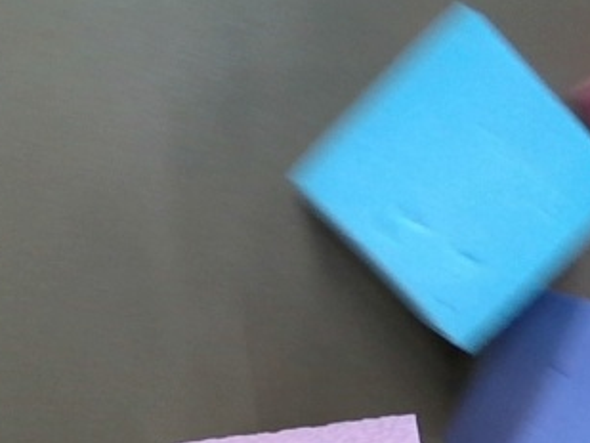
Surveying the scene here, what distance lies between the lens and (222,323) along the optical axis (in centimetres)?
23.7

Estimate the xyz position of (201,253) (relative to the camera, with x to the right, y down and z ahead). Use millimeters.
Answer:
(-29, 10, 237)

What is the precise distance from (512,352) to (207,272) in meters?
0.098

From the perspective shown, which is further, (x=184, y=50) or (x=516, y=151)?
(x=184, y=50)

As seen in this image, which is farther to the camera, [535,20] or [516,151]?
[535,20]

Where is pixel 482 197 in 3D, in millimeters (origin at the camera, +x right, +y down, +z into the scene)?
(45, -6, 178)

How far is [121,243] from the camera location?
238 millimetres

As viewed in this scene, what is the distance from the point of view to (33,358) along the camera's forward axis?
0.780 feet

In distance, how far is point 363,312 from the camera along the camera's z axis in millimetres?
237

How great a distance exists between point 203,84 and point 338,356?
0.096 metres

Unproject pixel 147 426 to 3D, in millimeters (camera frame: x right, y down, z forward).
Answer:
(-48, 67, 237)

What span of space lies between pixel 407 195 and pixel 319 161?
0.023 metres

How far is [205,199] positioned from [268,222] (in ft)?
0.069

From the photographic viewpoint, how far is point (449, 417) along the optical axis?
23.6cm

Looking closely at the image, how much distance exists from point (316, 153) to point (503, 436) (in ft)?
0.340

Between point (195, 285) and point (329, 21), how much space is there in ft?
0.304

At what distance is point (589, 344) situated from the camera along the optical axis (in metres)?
0.177

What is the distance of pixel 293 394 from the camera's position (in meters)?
0.237

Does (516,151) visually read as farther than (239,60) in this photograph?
No

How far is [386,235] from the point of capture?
7.01 inches

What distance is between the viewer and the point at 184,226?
23.7 centimetres
